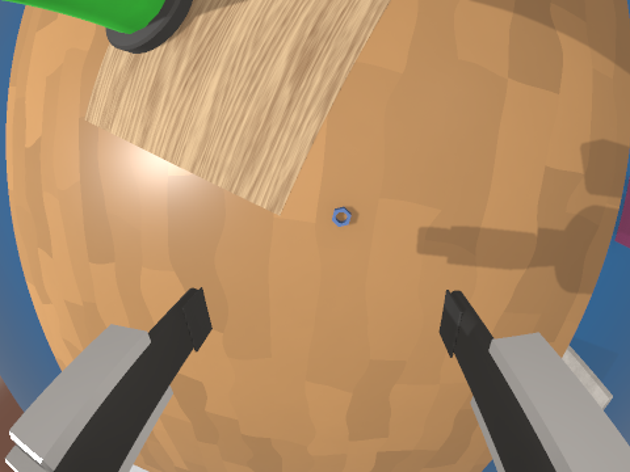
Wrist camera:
Measured point to point, the spot at pixel (383, 357) and the nut seen at (341, 222) are 13.9 centimetres apart.
The camera is separated from the spot at pixel (436, 180) by 20.2 centimetres.
Between the nut seen at (341, 222) and the spot at pixel (383, 357), the one that comes first in depth is the nut seen at (341, 222).
In camera coordinates, the spot at pixel (512, 105) has a depth of 17.5 centimetres.
The camera sees the spot at pixel (458, 155) at a depth of 19.4 centimetres.
The depth of the spot at pixel (105, 49) is 19.5 centimetres.
